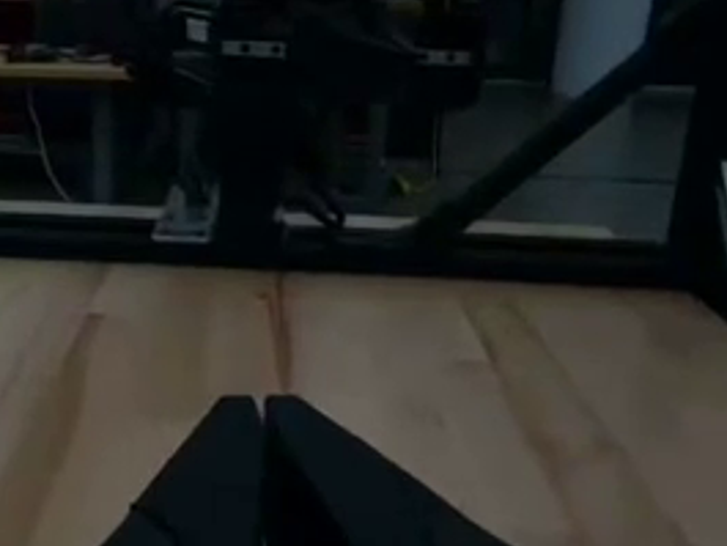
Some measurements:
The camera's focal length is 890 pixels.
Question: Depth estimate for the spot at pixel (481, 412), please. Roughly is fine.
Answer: 55 centimetres.

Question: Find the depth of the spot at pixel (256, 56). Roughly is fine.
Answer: Roughly 58 centimetres from the viewpoint.

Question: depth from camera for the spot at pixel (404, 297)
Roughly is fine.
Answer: I'd estimate 72 centimetres.

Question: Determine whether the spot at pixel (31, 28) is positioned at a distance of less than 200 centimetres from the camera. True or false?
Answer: False.

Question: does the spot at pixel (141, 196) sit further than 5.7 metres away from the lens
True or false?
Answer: False.

